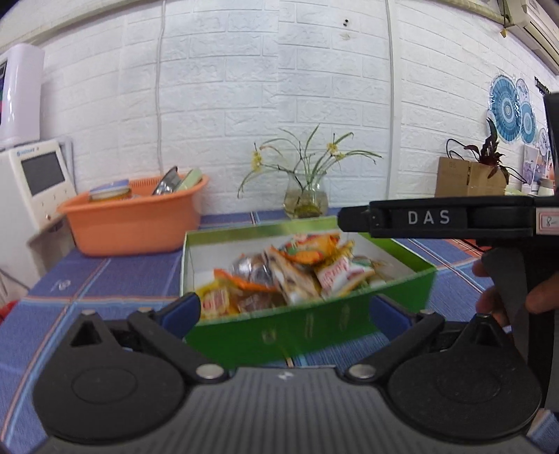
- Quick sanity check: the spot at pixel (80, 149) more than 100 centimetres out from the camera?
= Nope
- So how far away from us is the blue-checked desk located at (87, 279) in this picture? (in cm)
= 34.1
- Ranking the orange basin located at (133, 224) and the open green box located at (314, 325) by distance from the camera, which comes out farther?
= orange basin
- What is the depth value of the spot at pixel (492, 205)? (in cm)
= 8.2
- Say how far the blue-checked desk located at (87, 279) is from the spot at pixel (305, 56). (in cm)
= 70.8
